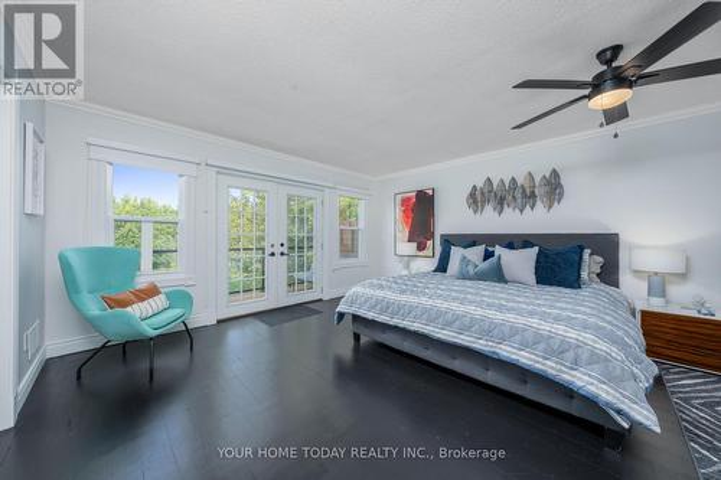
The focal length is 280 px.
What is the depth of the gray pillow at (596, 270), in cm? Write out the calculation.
Endpoints: (597, 255), (594, 283)
True size ≈ 33.5 cm
Size in the image = √((597 - 594)² + (283 - 255)²) = 28 px
Depth = focal length · true size / size in the image = 280 · 33.5 / 28 = 335.0 cm
